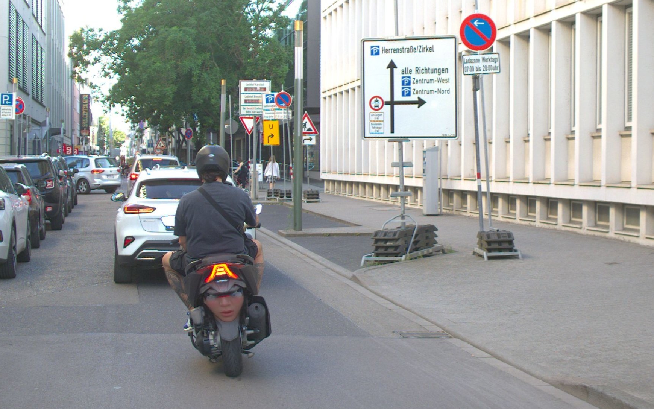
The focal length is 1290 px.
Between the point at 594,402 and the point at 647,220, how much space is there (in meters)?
12.5

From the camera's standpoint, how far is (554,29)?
25.1 m

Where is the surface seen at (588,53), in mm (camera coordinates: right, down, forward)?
(4587, -2633, 22623)

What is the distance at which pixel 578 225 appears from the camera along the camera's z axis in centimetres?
2356

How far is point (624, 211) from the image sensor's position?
2139 cm

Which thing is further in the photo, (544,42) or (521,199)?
(521,199)

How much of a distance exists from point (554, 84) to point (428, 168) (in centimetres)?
1056

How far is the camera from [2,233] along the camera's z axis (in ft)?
53.9

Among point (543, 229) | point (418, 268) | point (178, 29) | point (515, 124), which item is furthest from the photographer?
point (178, 29)

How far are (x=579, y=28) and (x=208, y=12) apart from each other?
53.8m

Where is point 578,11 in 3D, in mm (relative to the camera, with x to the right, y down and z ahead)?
(4510, -3430, 23078)

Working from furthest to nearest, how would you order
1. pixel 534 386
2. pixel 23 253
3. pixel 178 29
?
pixel 178 29
pixel 23 253
pixel 534 386

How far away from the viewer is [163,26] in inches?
2818

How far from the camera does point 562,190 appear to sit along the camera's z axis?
24048 mm

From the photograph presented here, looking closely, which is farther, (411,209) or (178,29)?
(178,29)

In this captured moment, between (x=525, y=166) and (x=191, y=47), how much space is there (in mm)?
44260

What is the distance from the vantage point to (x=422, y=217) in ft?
101

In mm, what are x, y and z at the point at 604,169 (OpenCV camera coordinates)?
(4854, -611, 22568)

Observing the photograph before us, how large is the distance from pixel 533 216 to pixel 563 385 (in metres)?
17.2

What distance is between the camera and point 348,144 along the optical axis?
49.5 metres

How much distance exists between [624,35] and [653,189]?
2.91 m

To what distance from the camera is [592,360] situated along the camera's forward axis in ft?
34.6

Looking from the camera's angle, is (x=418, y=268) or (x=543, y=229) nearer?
(x=418, y=268)
